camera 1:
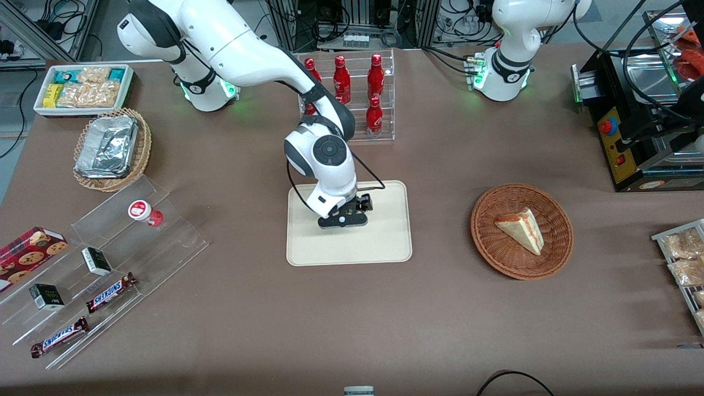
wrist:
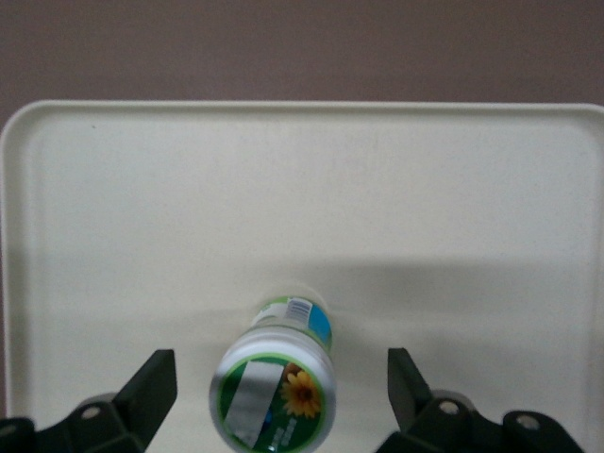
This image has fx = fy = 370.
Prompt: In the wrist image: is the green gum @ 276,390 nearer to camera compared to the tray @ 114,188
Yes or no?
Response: Yes.

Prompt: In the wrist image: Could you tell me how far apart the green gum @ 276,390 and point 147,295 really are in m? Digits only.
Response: 0.130

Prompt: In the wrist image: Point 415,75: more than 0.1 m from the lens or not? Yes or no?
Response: Yes.

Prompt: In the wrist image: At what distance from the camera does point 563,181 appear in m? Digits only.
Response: 0.221

